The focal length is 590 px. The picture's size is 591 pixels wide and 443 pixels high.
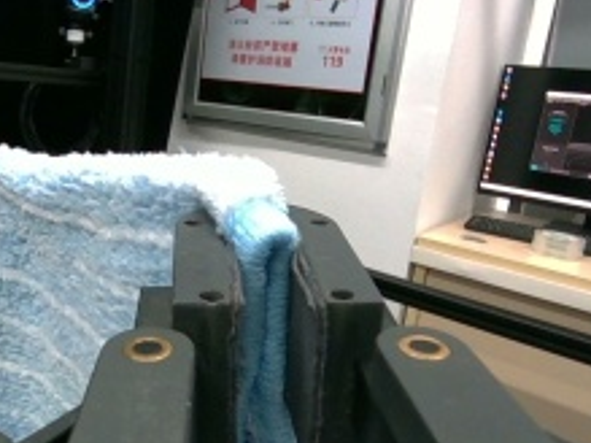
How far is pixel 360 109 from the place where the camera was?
1428 millimetres

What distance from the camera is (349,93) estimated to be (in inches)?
56.50

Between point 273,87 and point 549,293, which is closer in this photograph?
point 549,293

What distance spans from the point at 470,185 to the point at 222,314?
1.706 meters

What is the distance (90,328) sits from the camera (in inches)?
5.52

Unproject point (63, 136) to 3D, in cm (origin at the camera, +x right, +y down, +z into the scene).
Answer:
(-61.1, -22.5, 147.1)

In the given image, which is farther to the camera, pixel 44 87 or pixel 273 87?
pixel 273 87

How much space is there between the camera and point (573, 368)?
132.4 centimetres

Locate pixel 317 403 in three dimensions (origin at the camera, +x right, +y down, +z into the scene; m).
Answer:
(0.003, 0.025, 0.081)

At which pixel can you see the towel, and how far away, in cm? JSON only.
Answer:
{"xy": [76, 287], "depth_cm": 14.4}

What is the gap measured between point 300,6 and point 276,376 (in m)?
1.484

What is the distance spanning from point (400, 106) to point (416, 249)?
0.331 meters

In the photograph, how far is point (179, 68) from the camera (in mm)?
1515

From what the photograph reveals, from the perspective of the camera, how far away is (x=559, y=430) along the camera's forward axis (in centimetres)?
134.8

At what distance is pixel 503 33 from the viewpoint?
1.629m

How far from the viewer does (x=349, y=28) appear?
141.5cm

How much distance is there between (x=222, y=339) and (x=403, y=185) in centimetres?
136.4

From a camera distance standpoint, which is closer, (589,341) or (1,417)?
(1,417)
